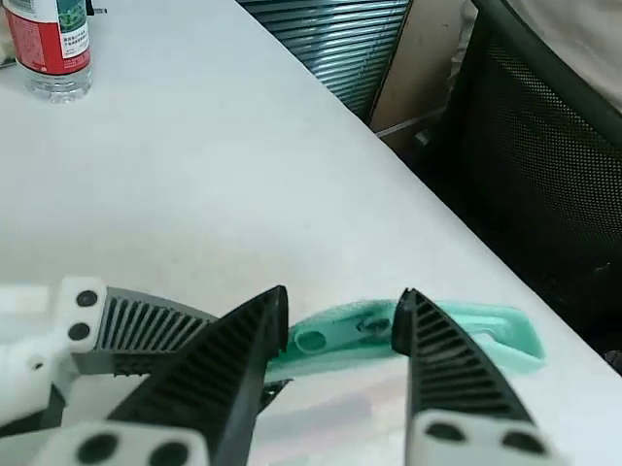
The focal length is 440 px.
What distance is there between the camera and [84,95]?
16.43 inches

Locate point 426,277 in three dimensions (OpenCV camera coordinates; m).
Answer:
(0.117, 0.050, 0.428)

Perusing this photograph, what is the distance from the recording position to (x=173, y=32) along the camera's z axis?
1.673ft

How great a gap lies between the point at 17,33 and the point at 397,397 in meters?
0.428

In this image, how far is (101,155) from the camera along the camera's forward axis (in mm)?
389

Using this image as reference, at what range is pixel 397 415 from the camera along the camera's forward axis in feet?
1.131

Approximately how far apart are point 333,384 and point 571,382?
0.239 m

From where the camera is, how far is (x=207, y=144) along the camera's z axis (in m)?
0.434

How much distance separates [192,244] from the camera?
37.0 centimetres

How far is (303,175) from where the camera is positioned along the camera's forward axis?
452 mm

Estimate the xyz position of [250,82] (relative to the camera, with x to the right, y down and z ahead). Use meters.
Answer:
(-0.063, -0.165, 0.505)

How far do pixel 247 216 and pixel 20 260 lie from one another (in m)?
0.176

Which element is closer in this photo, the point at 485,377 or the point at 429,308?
the point at 485,377

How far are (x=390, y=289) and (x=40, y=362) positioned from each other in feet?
1.038

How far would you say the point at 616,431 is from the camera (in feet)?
1.312

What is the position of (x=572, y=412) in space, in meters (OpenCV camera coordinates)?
(0.241, 0.168, 0.397)

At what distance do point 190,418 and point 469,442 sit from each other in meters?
0.051

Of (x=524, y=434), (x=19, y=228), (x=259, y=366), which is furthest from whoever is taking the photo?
(x=19, y=228)

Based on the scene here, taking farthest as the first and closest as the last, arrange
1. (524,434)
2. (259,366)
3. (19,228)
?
(19,228), (259,366), (524,434)

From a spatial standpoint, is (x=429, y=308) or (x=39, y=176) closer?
(x=429, y=308)

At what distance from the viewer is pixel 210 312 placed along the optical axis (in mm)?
342

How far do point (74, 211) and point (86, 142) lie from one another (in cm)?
7.4
